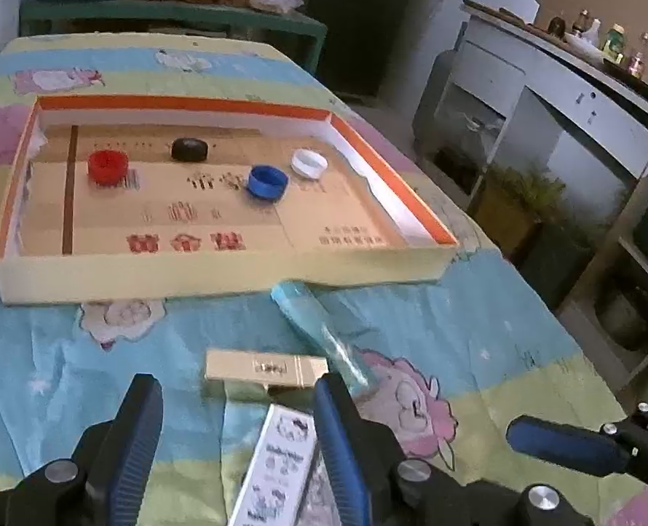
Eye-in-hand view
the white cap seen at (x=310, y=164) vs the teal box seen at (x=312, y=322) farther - The white cap.
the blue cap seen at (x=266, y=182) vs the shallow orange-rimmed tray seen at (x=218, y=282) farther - The blue cap.
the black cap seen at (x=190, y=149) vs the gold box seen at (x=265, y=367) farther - The black cap.
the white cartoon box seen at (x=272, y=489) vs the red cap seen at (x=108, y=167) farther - The red cap.
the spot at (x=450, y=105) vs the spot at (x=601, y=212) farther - The spot at (x=450, y=105).
